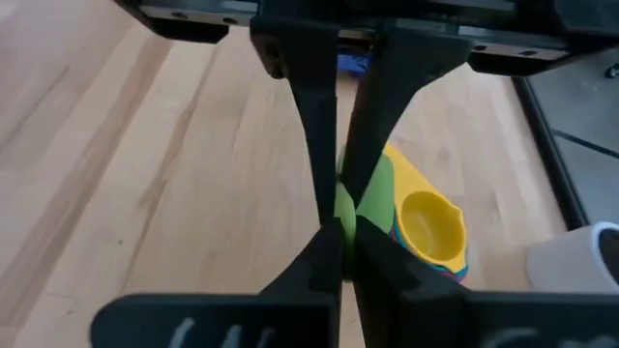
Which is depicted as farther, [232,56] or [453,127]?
[453,127]

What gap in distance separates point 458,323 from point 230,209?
24.2cm

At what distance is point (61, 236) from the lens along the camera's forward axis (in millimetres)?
214

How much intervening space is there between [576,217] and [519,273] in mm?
145

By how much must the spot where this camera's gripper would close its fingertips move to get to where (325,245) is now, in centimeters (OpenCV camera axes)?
(-0.7, -0.1, -2.9)

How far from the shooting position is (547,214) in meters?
0.41

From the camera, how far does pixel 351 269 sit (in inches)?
3.55

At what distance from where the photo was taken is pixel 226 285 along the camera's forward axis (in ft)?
0.77

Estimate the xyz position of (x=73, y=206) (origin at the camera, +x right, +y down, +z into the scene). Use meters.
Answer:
(-0.172, 0.022, 0.226)

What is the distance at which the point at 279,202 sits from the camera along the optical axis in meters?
0.28

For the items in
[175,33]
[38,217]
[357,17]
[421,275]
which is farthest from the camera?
[38,217]

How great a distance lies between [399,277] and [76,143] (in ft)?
0.92

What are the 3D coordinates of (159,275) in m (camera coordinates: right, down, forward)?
(-0.108, 0.070, 0.223)

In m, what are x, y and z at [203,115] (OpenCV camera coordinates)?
(-0.103, -0.059, 0.302)

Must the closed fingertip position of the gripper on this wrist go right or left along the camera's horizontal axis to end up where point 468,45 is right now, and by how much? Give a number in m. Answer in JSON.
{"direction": "right", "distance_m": 0.044}

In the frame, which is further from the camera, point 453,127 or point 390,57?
point 453,127

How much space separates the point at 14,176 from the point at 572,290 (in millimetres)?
493

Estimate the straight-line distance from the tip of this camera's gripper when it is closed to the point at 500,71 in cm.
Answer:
11.2

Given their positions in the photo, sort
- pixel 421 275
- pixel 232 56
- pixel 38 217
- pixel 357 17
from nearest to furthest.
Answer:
pixel 421 275 < pixel 357 17 < pixel 38 217 < pixel 232 56

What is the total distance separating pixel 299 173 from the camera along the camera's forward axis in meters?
0.31

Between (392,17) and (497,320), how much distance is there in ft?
0.33

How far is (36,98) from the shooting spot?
0.26m

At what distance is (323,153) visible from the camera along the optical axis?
115 mm

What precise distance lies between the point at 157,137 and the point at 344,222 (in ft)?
0.76

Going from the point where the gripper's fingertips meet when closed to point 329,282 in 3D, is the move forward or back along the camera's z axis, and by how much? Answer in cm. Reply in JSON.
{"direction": "back", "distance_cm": 4.8}

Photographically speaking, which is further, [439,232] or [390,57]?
[439,232]

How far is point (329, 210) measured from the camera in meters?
0.12
